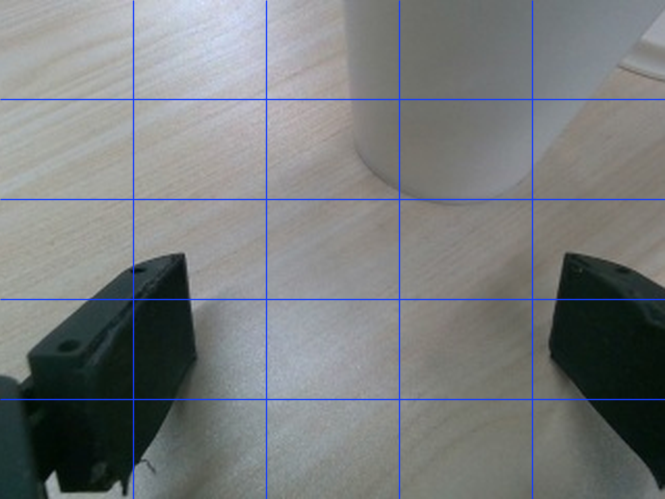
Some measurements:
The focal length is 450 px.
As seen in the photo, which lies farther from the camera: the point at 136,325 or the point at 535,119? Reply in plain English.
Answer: Of the point at 136,325 and the point at 535,119, the one farther from the camera is the point at 535,119.
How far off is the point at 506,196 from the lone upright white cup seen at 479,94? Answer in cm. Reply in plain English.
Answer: As the crow flies, the lone upright white cup seen at 479,94 to the point at 506,196 is 4.8 centimeters.
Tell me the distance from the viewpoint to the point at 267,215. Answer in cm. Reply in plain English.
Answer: The distance from the camera to the point at 267,215 is 12.6 centimeters.
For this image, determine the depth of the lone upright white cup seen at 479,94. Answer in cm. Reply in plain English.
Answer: The image puts the lone upright white cup seen at 479,94 at a depth of 8.9 centimeters.
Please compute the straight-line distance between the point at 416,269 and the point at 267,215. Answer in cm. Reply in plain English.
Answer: The estimated distance from the point at 267,215 to the point at 416,269 is 4.3 centimeters.
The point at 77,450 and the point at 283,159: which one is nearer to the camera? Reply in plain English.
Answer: Of the point at 77,450 and the point at 283,159, the lower depth value goes to the point at 77,450.
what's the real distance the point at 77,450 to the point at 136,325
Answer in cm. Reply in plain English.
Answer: The actual distance between the point at 77,450 and the point at 136,325 is close to 1.9 centimeters.
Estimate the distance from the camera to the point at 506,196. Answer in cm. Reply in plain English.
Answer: The scene depth at the point at 506,196 is 12.9 centimeters.
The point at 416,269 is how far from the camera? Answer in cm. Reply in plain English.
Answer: The distance between the lens and the point at 416,269 is 11.8 centimeters.
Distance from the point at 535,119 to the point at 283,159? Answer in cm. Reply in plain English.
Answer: distance from the point at 283,159 to the point at 535,119 is roughly 7.0 centimeters
